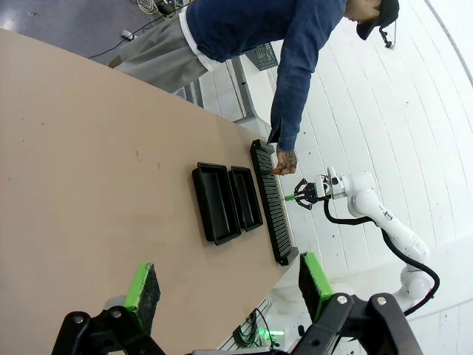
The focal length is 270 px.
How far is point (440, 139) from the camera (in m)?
1.574
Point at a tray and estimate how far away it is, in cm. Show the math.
Location: (217, 223)
Opposite edges: (207, 164), (225, 241)
Apparent size = √((225 - 207)² + (241 - 164)²) = 79 px
Actual size ≈ 18.7 cm
Distance from the camera = focal length · actual size / apparent size = 270 · 18.7 / 79 = 63.9 cm
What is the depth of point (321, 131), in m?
2.030
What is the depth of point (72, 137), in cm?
33.5
